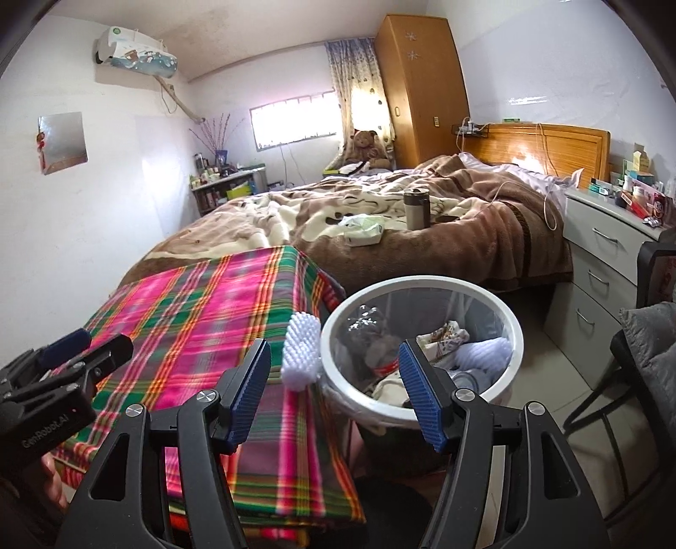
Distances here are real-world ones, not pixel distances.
Distance between pixel <437, 396> and pixel <268, 484> please
=> 16.2 cm
Answer this for the image: pixel <173, 169> closer to the camera than pixel <176, 265>? (Y/N)
=> N
Which one's further back, pixel <437, 396> or pixel <358, 66>?
=> Pixel <358, 66>
Relative to the camera, is pixel <285, 218> nearer than pixel <311, 502>? (Y/N)
=> N
Using depth, how far is pixel <358, 66> from pixel <285, 218>?
=> 225.8 cm
Less than 7.3 cm from the camera: is that where pixel <268, 484> is? (Y/N)
=> N
